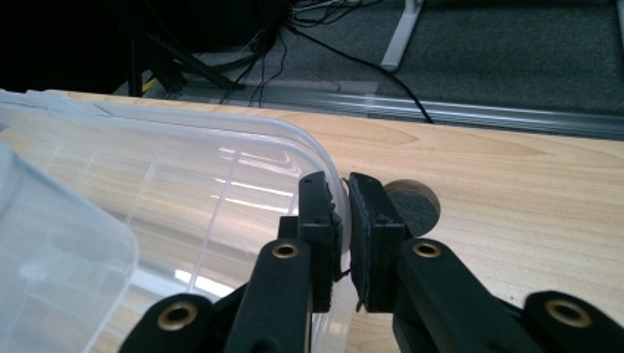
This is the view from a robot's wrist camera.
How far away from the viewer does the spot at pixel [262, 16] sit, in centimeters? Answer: 139 centimeters.
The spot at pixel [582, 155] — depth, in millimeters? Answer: 233 millimeters.
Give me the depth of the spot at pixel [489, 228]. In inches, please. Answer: 9 inches.
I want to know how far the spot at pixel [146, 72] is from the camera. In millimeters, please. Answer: 1491 millimeters.
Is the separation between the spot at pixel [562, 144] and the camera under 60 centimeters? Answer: Yes.
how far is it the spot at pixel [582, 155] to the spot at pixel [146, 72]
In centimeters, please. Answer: 166 centimeters.
